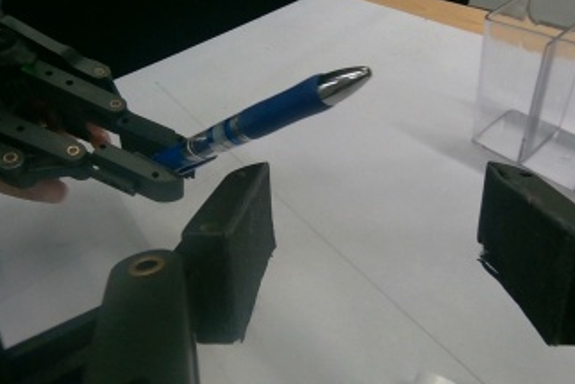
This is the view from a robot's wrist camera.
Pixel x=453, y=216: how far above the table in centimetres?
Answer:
Around 0.0cm
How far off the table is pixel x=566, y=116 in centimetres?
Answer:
Around 5.6cm
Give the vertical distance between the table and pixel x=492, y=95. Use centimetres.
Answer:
Around 4.9cm
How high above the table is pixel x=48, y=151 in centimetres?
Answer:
Around 11.6cm
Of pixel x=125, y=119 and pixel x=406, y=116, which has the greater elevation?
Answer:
Pixel x=125, y=119
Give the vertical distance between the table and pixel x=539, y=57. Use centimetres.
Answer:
Around 8.7cm
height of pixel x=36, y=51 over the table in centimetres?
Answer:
Around 13.9cm
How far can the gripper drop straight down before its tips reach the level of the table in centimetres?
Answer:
Around 12.5cm
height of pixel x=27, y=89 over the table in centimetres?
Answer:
Around 12.7cm
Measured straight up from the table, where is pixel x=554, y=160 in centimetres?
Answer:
Around 2.0cm
